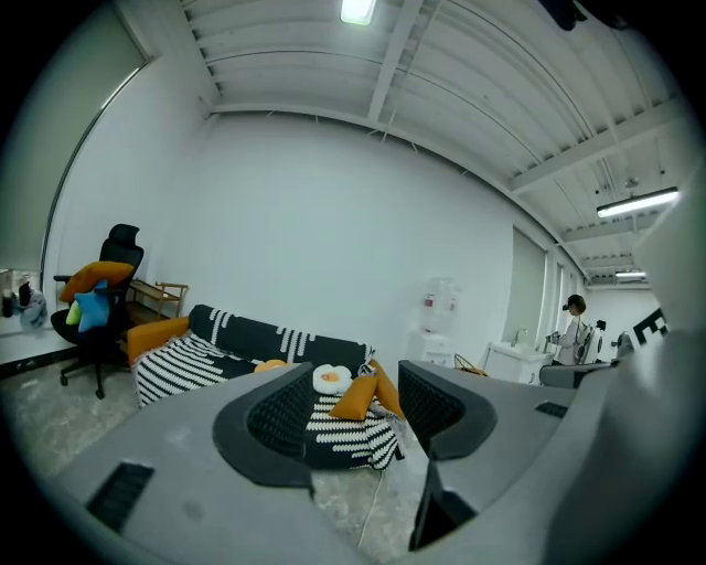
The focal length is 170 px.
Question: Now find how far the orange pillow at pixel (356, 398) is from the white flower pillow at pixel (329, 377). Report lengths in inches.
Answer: roughly 11.4 in

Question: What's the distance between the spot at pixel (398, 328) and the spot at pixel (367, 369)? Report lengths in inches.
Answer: roughly 17.6 in

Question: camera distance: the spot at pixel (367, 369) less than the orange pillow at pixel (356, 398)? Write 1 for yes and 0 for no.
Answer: 0

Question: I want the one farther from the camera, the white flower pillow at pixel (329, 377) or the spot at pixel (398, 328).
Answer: the spot at pixel (398, 328)

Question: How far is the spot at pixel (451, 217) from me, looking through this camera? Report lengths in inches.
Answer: roughly 59.4 in

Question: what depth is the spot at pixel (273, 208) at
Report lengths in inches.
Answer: roughly 48.4 in

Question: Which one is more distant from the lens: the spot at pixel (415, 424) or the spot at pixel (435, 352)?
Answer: the spot at pixel (435, 352)

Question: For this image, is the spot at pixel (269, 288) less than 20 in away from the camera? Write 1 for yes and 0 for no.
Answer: 0

